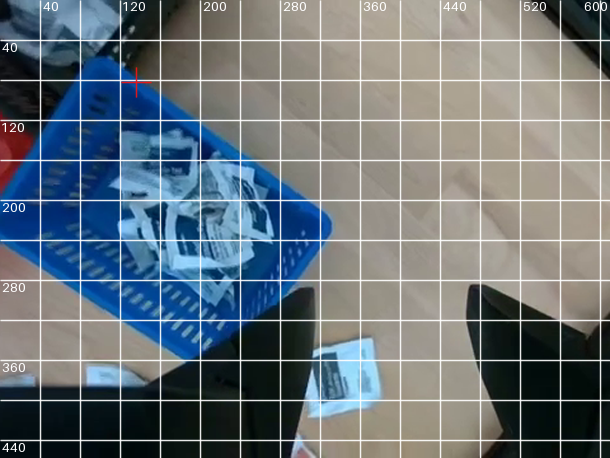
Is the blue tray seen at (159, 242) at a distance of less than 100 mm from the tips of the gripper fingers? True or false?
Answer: False.
